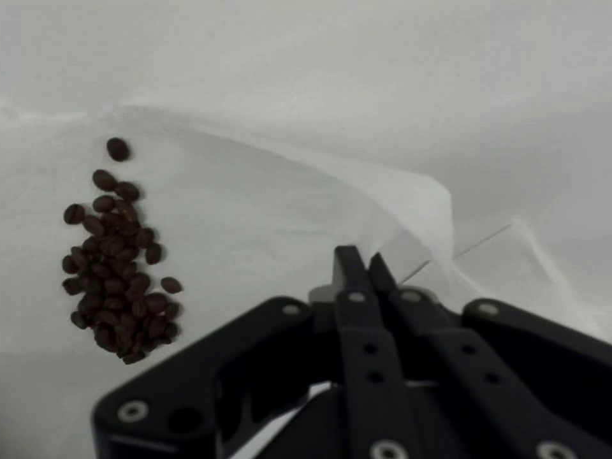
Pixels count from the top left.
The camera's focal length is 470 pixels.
Which is the far one, pixel (327,228) or pixel (4,374)?
pixel (4,374)
Is pixel (586,352) nearer to the camera than pixel (140,36), or the other way round?
pixel (586,352)
I'd like the distance from the camera to the coffee beans seen at (116,281). (Unit: mm)
roughly 220 millimetres
In three-dimensional space, how far apart are pixel (327,228) and pixel (167,20)? (Unit: mm)
roughly 110 millimetres
closer one? pixel (167,20) / pixel (446,104)
pixel (167,20)
Tell me the distance between pixel (231,58) and the coffee beans seen at (116,281). (Unit: mm)
roughly 118 millimetres
Estimate the real-world distance between pixel (586,352) and pixel (4,374). (Unit: mm)
roughly 280 millimetres
Pixel (231,58) closer than 130 millimetres to the lens? True or false?
false
